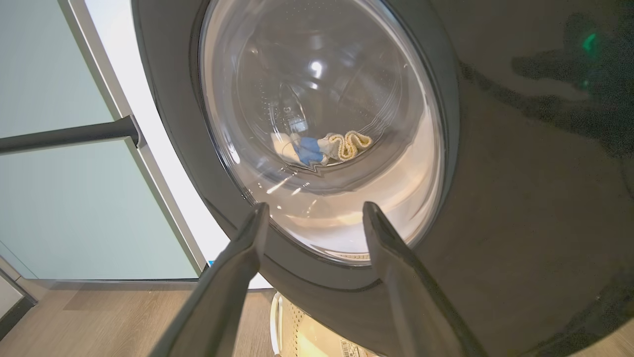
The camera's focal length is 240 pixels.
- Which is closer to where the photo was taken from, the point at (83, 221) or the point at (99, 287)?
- the point at (83, 221)
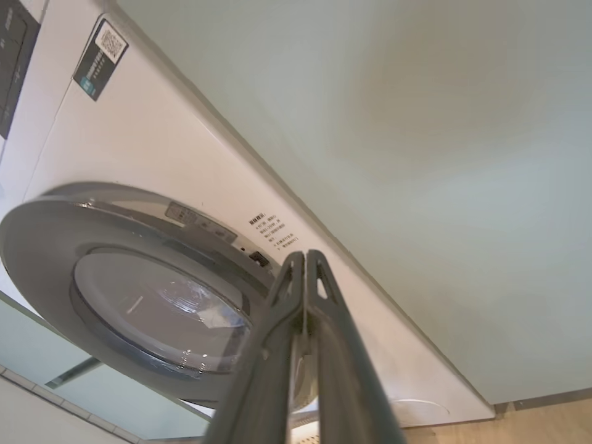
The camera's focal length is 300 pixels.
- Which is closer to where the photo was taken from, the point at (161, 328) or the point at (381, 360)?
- the point at (381, 360)
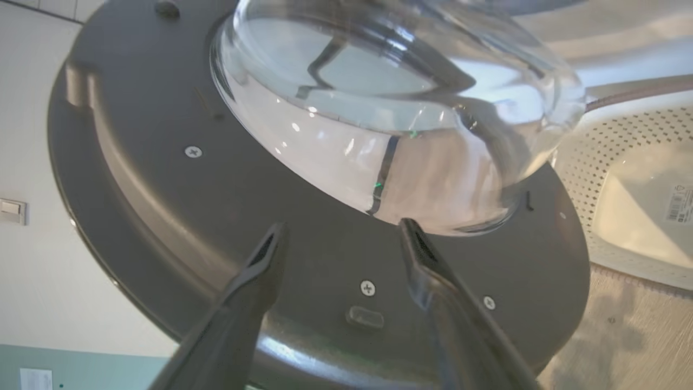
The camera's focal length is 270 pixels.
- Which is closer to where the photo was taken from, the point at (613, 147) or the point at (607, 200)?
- the point at (613, 147)
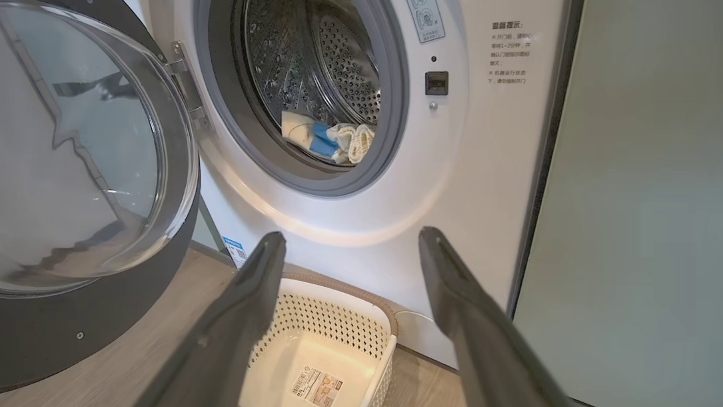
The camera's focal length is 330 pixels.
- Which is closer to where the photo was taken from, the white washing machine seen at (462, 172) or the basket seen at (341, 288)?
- the white washing machine
